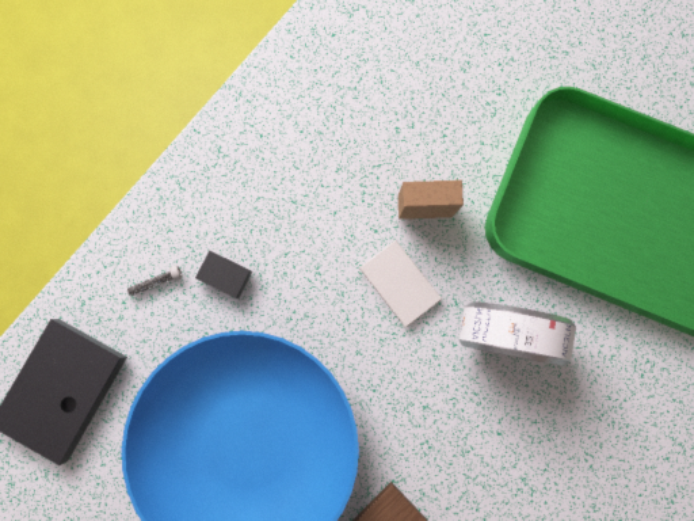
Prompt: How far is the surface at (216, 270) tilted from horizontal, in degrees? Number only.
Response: 0

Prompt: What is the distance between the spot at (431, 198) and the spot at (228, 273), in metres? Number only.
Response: 0.176

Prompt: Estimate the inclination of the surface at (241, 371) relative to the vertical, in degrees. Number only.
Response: 60

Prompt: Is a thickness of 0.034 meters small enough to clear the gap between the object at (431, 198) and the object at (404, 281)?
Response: no

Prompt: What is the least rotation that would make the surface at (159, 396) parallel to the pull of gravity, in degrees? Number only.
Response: 41

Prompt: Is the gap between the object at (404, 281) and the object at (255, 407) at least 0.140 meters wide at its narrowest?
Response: no

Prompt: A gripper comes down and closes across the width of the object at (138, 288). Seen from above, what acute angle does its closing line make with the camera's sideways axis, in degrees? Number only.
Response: 69

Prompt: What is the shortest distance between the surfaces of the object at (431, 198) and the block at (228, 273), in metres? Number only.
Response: 0.131

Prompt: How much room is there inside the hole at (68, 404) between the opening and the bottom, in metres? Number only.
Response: 0.010

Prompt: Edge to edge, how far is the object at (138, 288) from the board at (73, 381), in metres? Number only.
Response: 0.045

